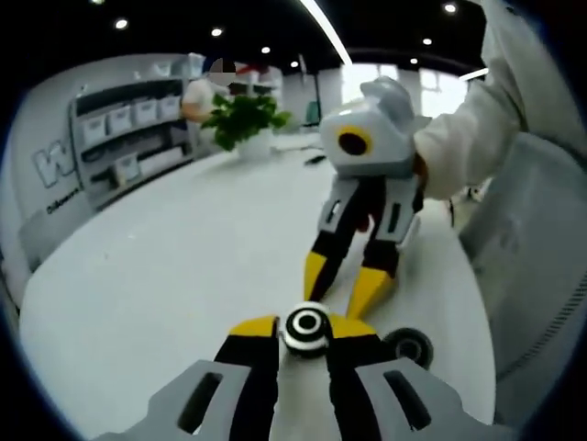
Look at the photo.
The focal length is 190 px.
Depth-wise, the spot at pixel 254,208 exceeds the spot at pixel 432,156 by 17.7 centimeters.
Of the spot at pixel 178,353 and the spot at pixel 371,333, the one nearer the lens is the spot at pixel 371,333.
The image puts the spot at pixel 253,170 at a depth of 61.3 centimeters.
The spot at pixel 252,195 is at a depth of 40.9 centimeters.
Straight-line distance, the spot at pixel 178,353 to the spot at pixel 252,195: 34.0 centimeters.
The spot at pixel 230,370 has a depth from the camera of 5.3 centimeters.
